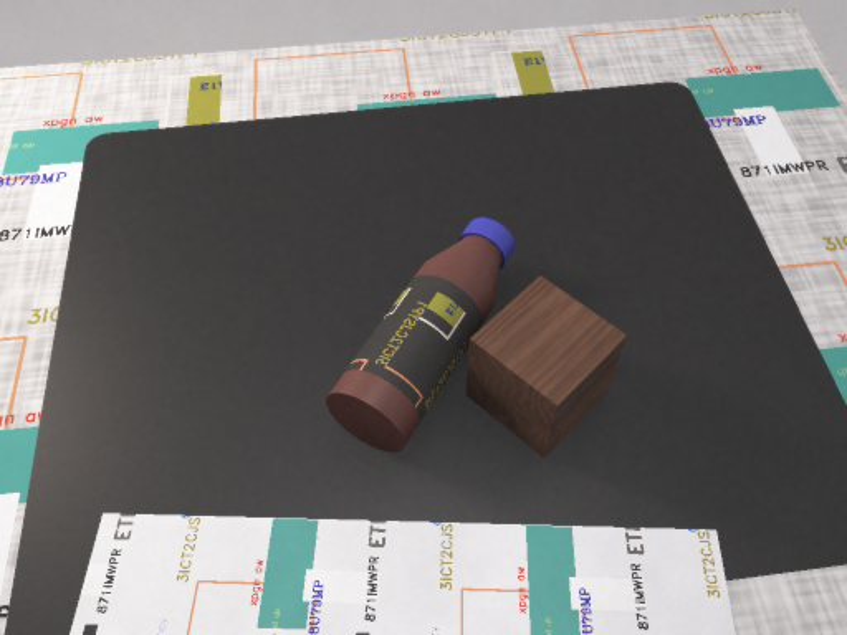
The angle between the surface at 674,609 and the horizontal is 0 degrees.
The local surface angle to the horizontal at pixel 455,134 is 0 degrees.
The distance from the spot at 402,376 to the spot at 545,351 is 6.9 centimetres.
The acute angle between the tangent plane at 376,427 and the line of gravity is 0 degrees.
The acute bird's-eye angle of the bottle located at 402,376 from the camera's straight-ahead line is 30 degrees.
